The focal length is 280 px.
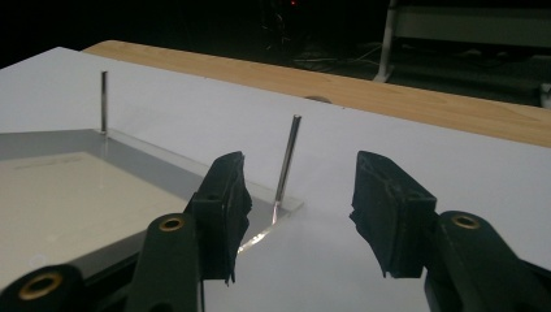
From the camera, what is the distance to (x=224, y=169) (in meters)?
0.09

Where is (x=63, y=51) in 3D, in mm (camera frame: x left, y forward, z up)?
(408, 540, 201)

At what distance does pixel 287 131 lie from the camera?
28.9 cm

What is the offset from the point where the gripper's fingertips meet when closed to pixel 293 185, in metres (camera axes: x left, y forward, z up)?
(-0.006, 0.124, -0.018)

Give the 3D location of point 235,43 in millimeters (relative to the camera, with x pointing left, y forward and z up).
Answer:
(214, 1543, 614)

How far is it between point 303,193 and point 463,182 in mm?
126

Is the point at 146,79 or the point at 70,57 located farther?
the point at 70,57

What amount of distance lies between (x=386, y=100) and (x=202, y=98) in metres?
0.23

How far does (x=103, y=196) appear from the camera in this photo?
0.20 m

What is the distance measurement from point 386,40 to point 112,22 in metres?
1.31

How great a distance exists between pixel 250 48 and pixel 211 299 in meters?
1.57

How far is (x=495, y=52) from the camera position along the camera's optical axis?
5.432 ft

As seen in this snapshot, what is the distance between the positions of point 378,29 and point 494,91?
71.6 centimetres

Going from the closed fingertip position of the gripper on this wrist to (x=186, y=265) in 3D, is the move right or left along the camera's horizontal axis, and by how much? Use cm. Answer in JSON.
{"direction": "left", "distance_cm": 2.6}

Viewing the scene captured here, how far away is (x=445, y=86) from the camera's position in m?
1.52

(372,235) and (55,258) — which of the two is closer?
(372,235)

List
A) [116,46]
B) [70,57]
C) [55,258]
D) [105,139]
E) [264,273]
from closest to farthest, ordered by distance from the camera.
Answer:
[55,258], [264,273], [105,139], [70,57], [116,46]

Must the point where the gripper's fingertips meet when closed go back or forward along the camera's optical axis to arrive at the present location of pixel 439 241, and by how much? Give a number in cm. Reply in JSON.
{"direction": "back", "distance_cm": 4.9}

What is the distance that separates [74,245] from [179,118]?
7.60 inches

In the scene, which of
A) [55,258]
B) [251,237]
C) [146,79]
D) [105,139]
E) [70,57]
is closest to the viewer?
[55,258]

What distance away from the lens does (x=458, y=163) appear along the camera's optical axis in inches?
9.30

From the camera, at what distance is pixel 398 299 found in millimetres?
164

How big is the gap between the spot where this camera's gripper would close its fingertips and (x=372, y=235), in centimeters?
3.8

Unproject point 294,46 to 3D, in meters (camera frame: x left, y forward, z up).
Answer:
(-0.130, 1.889, 0.734)

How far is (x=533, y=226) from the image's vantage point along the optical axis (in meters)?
0.19

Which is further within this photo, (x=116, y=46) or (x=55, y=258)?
(x=116, y=46)

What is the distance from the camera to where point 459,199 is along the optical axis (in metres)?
0.21
